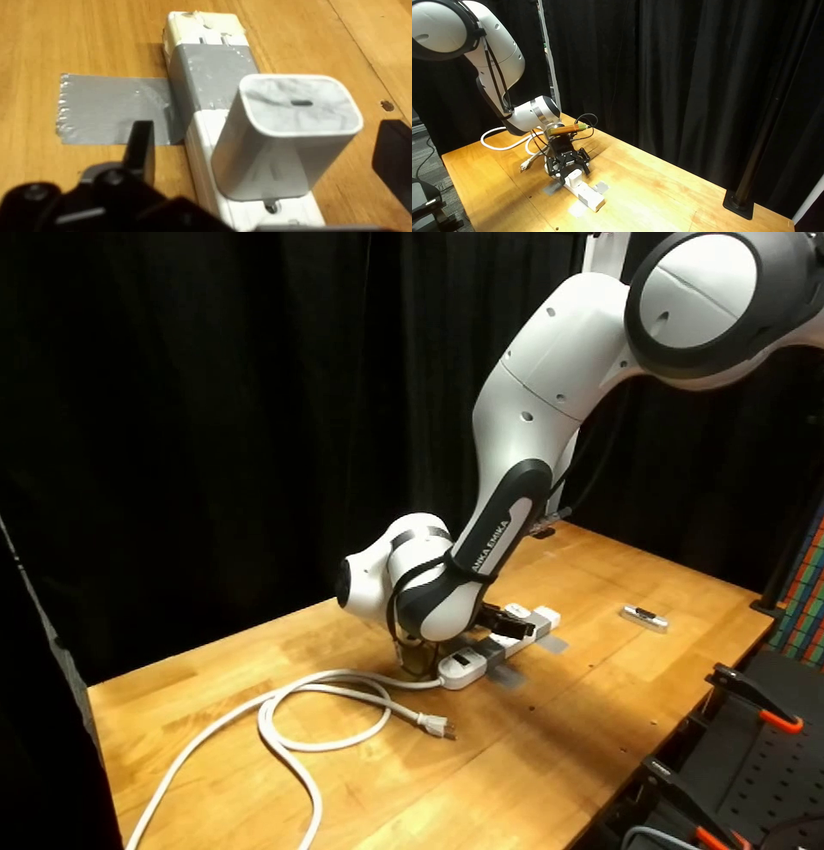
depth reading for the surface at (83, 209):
10.9cm
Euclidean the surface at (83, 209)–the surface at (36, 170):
8.3cm
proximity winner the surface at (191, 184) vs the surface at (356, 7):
the surface at (191, 184)
